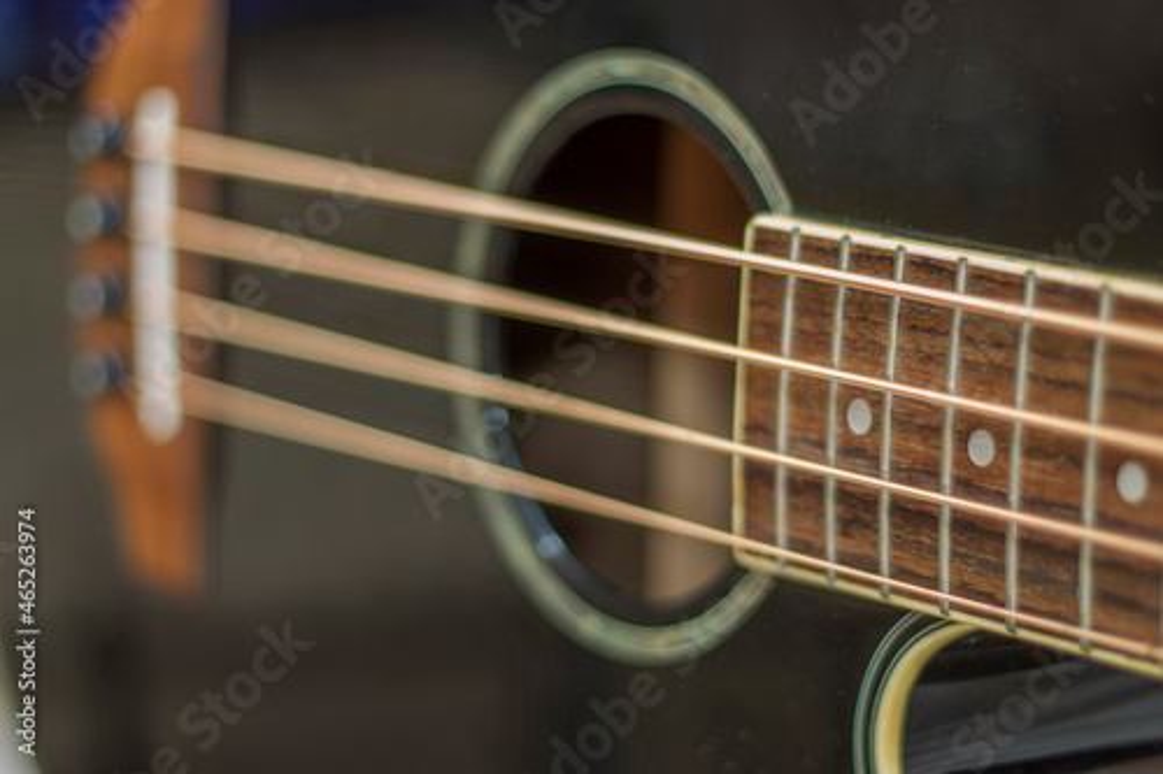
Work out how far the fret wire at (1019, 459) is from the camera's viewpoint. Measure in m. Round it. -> 0.31
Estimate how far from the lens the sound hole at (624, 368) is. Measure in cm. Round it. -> 43
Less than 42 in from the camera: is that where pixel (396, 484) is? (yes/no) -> yes
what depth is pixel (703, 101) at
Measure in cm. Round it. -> 36
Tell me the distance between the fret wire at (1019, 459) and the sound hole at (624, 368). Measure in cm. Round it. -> 13
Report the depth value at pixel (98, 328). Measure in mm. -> 460
